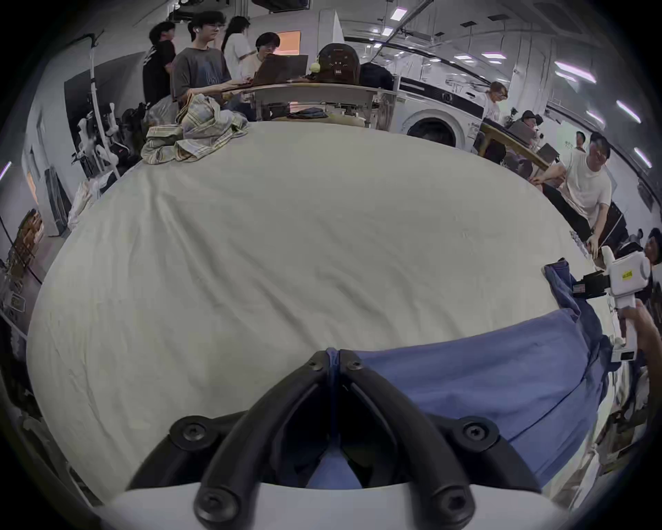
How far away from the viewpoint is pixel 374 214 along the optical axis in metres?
0.258

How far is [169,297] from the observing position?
6.26 inches

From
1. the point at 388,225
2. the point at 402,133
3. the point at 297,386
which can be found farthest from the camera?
the point at 402,133

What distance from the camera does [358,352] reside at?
147 millimetres

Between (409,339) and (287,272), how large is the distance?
131 mm

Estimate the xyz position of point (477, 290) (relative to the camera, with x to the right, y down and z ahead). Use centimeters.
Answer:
(17.6, 2.9, 19.3)

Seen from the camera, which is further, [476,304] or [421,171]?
[421,171]

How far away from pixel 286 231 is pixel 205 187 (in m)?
0.201

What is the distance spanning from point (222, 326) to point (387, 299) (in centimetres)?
15.4

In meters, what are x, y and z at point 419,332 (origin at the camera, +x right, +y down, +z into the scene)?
(0.080, 0.061, 0.161)

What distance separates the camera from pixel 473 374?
4.87 inches

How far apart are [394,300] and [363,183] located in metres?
0.218

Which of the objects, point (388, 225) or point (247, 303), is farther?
point (388, 225)

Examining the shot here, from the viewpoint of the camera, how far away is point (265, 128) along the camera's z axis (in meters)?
0.555

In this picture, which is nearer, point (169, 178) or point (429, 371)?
point (429, 371)

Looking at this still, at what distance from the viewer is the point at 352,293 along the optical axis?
0.182m

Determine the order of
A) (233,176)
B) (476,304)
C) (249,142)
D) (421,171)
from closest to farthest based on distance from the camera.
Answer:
(476,304) < (233,176) < (421,171) < (249,142)

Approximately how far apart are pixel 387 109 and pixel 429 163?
2.687 ft

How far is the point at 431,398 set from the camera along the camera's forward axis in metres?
0.114

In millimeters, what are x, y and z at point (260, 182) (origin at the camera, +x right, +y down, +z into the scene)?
(-118, -140, 296)

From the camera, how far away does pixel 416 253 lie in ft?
0.720

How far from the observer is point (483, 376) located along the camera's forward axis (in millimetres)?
121

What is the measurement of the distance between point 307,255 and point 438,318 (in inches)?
5.87
